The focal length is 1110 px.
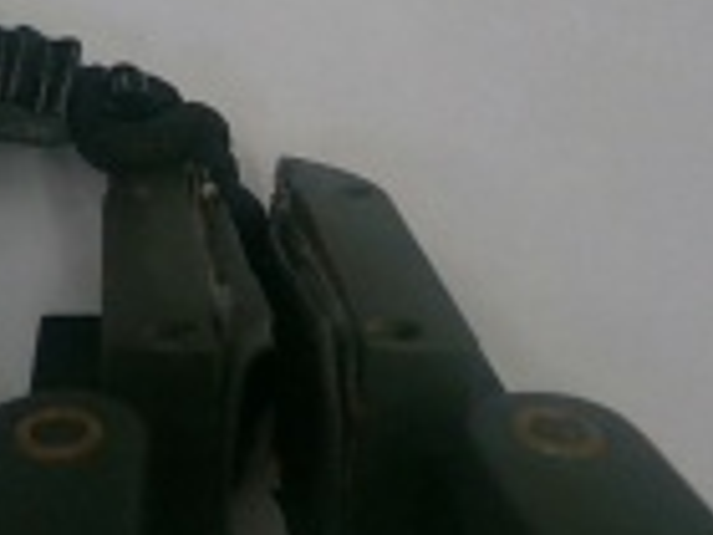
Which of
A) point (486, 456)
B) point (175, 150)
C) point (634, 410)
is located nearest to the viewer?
point (486, 456)

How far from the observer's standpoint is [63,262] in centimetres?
9.4

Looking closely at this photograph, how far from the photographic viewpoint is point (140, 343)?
0.246ft

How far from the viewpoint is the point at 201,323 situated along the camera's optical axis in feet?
0.254

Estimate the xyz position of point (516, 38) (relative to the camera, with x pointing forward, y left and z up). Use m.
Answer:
(0.130, -0.018, 0.026)

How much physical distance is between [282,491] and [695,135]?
0.223 ft

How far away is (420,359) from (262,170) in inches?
1.66

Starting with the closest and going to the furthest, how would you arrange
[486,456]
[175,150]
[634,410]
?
[486,456] → [175,150] → [634,410]

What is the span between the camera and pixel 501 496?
0.069 metres

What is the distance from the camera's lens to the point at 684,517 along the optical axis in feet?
0.225

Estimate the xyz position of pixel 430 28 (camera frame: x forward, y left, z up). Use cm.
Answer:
(12.8, -0.8, 2.7)

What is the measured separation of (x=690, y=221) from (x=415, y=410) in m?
0.061

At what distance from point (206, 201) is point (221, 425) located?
22 mm

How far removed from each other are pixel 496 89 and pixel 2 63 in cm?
5.9

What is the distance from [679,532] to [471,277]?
5.6cm

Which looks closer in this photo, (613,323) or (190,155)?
(190,155)

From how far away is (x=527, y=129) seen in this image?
0.127 m

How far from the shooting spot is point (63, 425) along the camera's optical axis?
7.0cm

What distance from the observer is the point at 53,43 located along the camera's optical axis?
0.092 metres

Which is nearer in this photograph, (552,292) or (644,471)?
(644,471)

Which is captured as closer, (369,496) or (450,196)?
(369,496)

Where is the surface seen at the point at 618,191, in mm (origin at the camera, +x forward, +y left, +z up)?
(127, -28, 9)

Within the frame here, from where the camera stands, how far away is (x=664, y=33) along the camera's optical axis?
134mm
